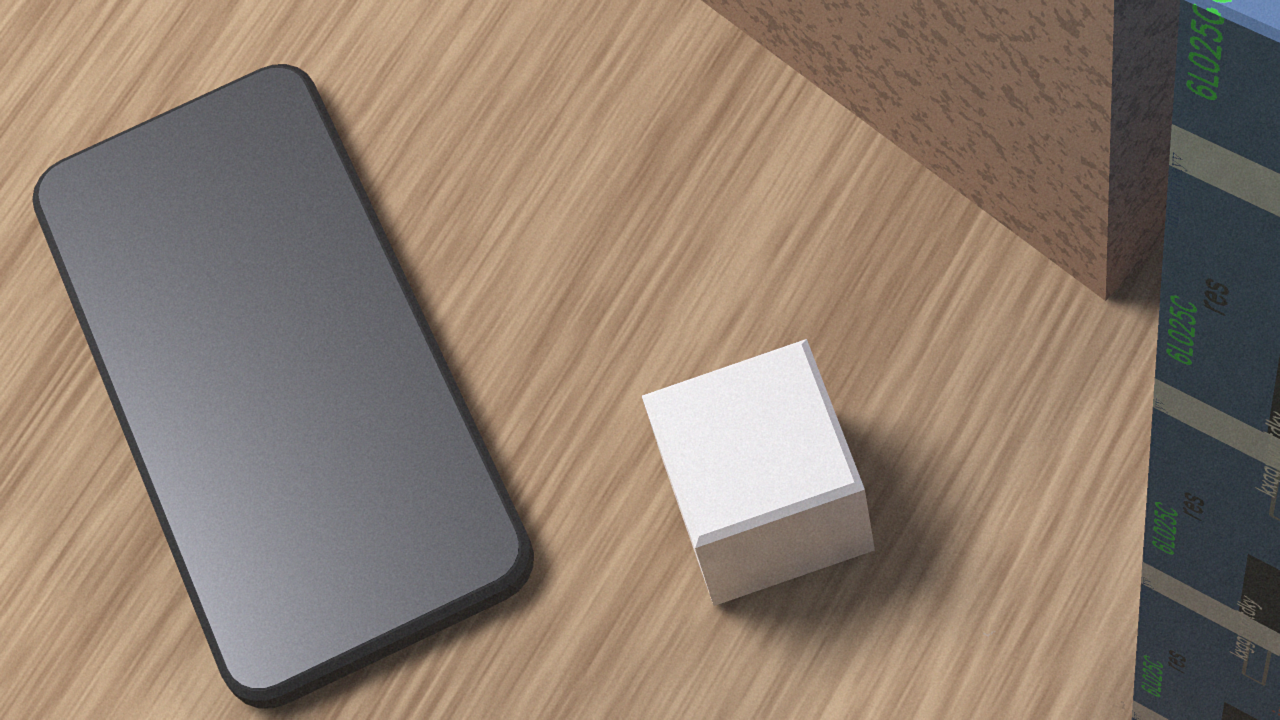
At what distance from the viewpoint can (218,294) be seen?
59.5 cm

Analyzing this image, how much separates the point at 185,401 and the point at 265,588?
0.05m

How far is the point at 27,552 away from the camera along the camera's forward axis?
0.58 m

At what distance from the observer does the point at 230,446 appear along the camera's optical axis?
57.9 centimetres

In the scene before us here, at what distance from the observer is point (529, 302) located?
1.947 ft

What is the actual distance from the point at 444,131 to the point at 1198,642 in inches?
9.85

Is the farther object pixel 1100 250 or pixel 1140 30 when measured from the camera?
pixel 1100 250

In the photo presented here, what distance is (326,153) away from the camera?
0.61 meters

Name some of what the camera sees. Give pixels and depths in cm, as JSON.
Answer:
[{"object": "phone", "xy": [279, 387], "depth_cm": 58.4}]

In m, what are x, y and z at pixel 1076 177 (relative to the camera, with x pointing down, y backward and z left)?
(-0.036, -0.539, -0.085)

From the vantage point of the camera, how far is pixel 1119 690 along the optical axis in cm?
53.8

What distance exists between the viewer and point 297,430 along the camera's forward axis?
1.898ft

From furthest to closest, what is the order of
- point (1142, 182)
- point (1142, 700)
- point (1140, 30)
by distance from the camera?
point (1142, 182)
point (1140, 30)
point (1142, 700)

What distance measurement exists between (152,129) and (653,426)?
0.15 metres

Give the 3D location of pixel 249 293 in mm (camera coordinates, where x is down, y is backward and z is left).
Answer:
(-14, -594, 84)

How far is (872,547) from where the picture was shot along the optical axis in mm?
555

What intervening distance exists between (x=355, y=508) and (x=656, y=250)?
8.6 cm
